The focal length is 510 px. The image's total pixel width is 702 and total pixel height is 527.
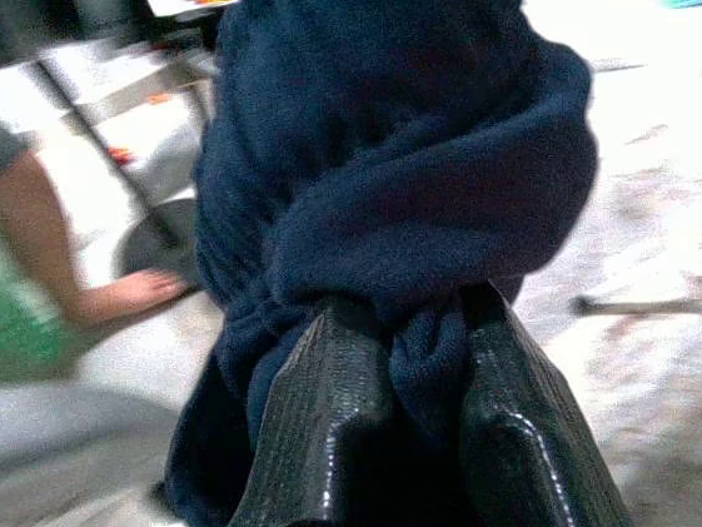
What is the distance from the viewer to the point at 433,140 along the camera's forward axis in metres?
0.078

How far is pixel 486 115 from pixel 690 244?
111.8 cm

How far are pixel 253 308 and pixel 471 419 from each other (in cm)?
6.5

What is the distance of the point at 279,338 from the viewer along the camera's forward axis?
0.103m

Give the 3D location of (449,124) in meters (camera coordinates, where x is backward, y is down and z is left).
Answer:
(-0.078, -0.021, -0.015)

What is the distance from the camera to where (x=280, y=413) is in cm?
6.2

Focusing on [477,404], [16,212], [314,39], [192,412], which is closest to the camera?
[477,404]

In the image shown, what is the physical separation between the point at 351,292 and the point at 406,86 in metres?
0.032

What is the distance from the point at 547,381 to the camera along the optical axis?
63mm

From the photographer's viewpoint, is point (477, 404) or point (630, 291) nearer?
point (477, 404)

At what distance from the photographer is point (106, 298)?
1039 millimetres

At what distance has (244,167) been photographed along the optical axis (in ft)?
0.336

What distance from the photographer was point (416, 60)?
0.075m

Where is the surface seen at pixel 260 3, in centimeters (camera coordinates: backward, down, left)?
(-9.3, -4.7, 1.6)

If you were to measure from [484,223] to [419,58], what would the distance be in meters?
0.026

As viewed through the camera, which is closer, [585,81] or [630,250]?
[585,81]

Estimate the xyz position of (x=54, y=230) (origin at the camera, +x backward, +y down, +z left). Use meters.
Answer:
(-0.891, -0.056, 0.507)

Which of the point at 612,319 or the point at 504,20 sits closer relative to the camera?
the point at 504,20

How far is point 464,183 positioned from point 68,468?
40.1cm

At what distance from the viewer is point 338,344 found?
6.6cm

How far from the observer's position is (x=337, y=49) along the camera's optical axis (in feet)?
0.260

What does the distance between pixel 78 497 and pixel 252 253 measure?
1.236ft

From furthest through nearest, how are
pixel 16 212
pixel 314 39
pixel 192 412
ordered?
pixel 16 212 > pixel 192 412 > pixel 314 39
